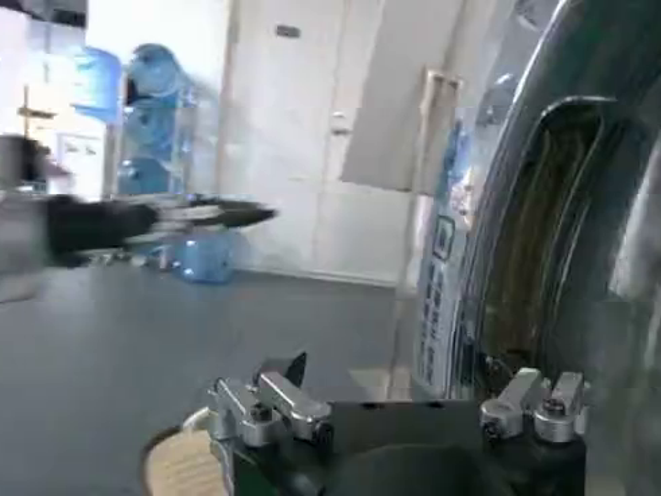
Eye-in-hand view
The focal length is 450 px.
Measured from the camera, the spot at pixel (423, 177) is 1.42 metres away.
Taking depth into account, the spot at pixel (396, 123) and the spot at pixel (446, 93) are 0.19 metres apart.
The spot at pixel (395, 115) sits 1.37 metres from the camera.
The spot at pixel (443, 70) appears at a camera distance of 1.37 metres.
